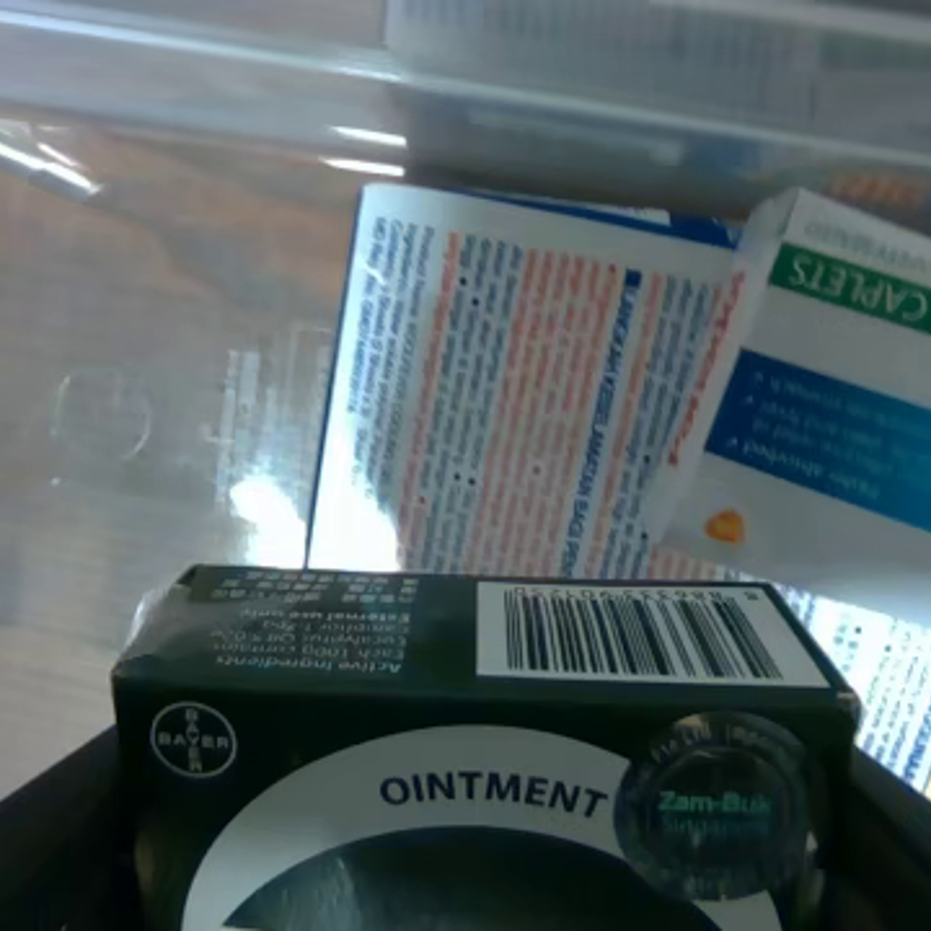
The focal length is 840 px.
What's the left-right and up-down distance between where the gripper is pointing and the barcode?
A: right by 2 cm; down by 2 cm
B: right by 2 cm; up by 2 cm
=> B
